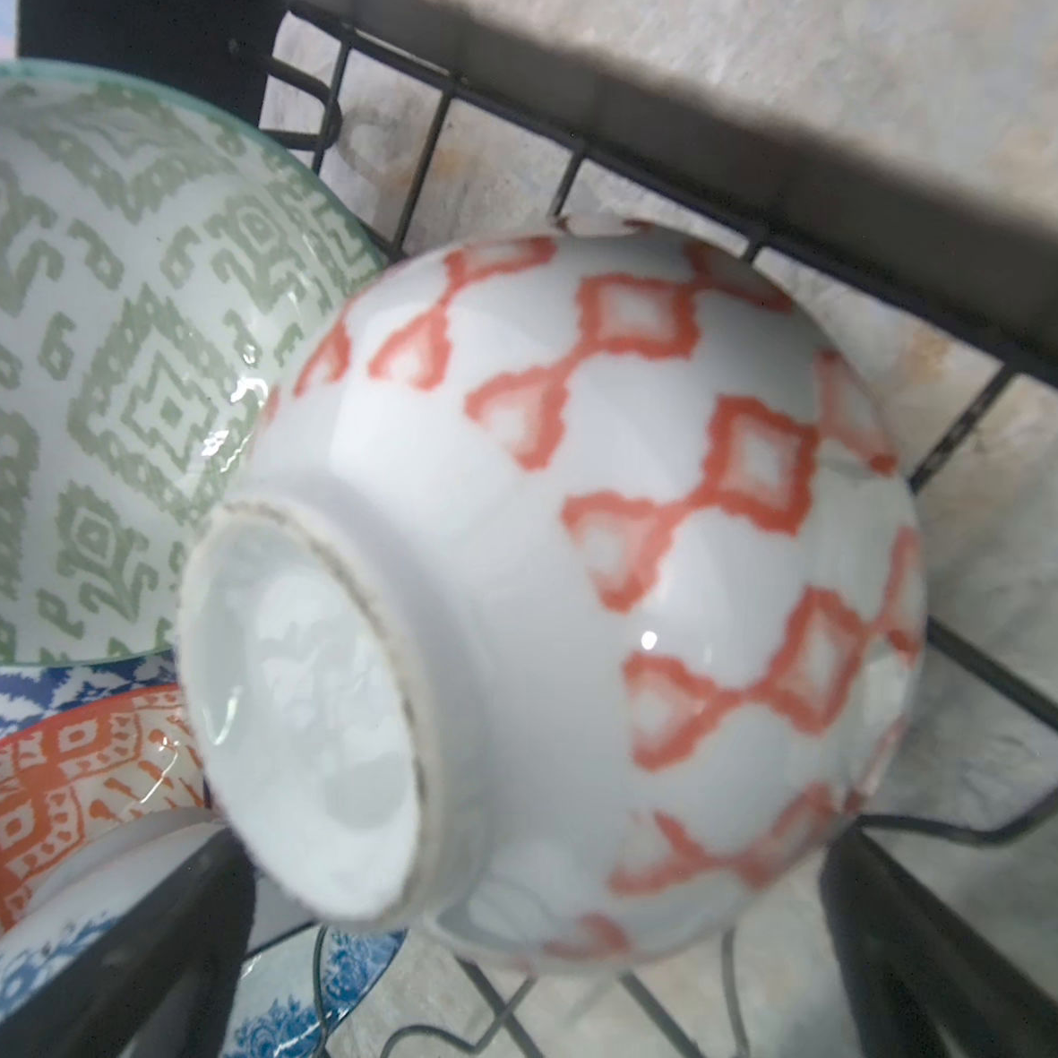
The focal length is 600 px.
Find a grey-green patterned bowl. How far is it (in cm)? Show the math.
Pixel: (37, 264)
Opposite edges: (51, 63), (51, 663)
Size in the image = 663 - 63 = 600 px
Actual size ≈ 11.2 cm
Distance from the camera = focal length * actual size / size in the image = 600 * 11.2 / 600 = 11.2 cm
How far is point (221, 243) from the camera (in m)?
0.118
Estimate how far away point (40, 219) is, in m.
0.104
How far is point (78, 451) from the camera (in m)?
0.130
